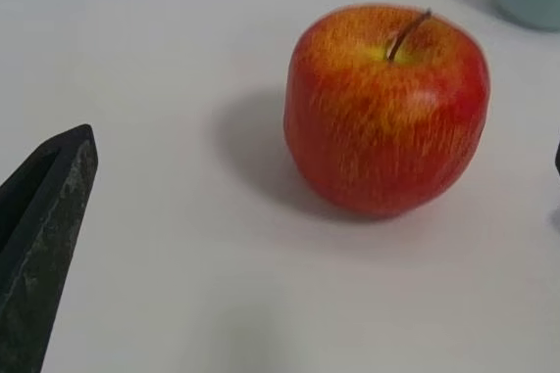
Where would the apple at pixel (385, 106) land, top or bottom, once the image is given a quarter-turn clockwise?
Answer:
bottom
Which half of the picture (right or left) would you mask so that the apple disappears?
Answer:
right
